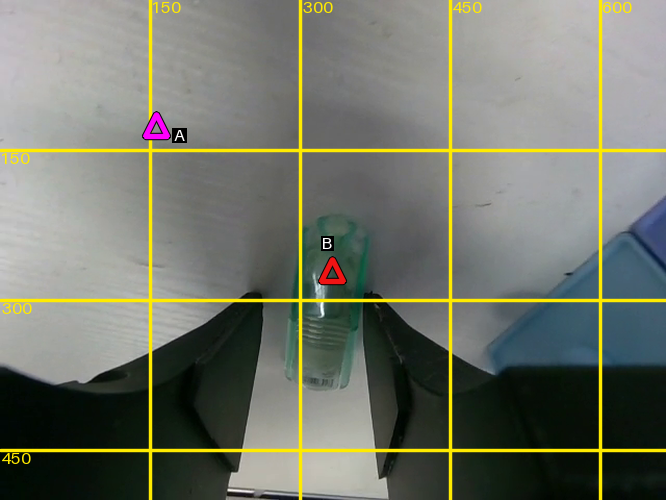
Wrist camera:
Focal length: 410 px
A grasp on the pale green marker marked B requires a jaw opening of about 1 inch.
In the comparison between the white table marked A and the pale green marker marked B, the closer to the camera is the white table.
